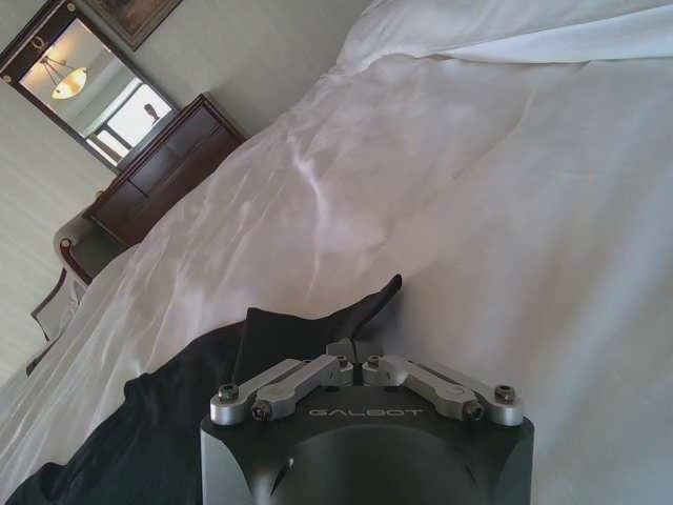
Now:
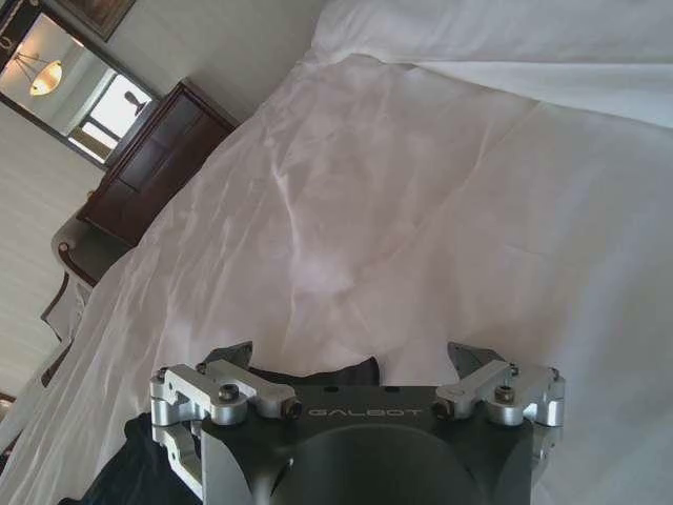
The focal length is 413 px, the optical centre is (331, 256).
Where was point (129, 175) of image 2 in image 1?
[140, 178]
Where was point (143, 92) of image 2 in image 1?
[164, 101]
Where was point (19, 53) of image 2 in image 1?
[47, 56]
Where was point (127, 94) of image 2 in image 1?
[147, 106]
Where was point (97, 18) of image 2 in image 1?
[129, 28]
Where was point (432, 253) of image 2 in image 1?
[474, 195]
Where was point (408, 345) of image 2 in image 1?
[449, 275]
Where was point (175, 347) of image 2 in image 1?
[184, 312]
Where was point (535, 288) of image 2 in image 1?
[592, 206]
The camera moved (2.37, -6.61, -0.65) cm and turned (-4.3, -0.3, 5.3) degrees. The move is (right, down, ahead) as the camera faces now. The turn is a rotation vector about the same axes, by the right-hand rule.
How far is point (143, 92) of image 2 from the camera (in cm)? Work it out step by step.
Same point in image 1: (164, 101)
Lens distortion: small
Without the rotation = (164, 101) rotated by (4.3, 0.3, -5.3) degrees = (146, 82)
Parallax in y = 82 − 92 = -10 px
Pixels from centre = 82 − 256 = -174 px
Depth = (focal length × move down − pixels from centre × move ahead) ÷ parallax = (413 × (-6.61) − (-174) × (-0.65)) ÷ (-10) = (-2729.93 − 113.1) ÷ (-10) = -2843.03 ÷ (-10) = 284.3 cm
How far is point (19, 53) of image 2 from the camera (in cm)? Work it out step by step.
Same point in image 1: (47, 56)
Lens distortion: small
Without the rotation = (47, 56) rotated by (4.3, 0.3, -5.3) degrees = (20, 46)
Parallax in y = 46 − 53 = -7 px, too small to triangulate
Depth ≈ 263.9 cm
